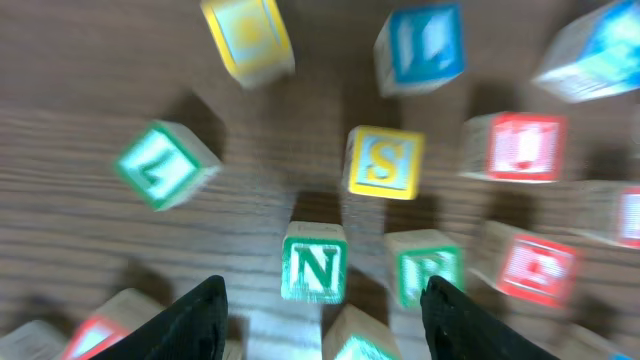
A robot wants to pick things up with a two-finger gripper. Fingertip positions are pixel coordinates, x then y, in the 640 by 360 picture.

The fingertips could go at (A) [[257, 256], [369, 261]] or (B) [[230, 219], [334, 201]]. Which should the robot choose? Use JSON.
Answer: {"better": "A", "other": "slips"}

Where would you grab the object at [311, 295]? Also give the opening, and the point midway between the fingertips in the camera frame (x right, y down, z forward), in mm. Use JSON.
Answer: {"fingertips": [[265, 252], [361, 254]], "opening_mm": 51, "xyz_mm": [-5, 39, 172]}

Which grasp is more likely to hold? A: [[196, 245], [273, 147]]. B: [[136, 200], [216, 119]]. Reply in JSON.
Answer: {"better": "B", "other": "misses"}

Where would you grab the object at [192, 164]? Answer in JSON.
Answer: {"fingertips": [[96, 166], [264, 163]]}

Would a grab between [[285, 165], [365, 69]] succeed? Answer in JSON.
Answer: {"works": false, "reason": "slips"}

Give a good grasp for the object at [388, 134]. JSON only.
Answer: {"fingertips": [[324, 156], [425, 164]]}

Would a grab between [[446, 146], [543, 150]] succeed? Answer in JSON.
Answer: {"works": true}

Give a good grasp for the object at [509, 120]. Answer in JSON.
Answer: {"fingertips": [[421, 166], [569, 147]]}

